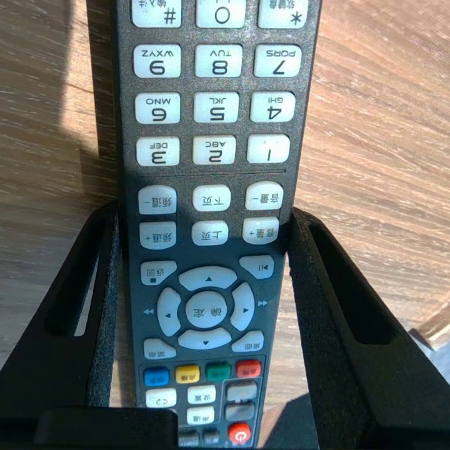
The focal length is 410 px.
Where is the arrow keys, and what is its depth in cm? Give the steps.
Pixel: (205, 339)
Opposite edges: (178, 341), (230, 337)
Size in pixels = √((230 − 178)² + (341 − 337)²) = 52 px
Real size ≈ 1.8 cm
Distance = focal length × real size ÷ size in pixels = 410 × 1.8 ÷ 52 = 14.2 cm
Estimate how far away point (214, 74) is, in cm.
10.7
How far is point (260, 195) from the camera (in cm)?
12.3
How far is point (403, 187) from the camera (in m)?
0.169
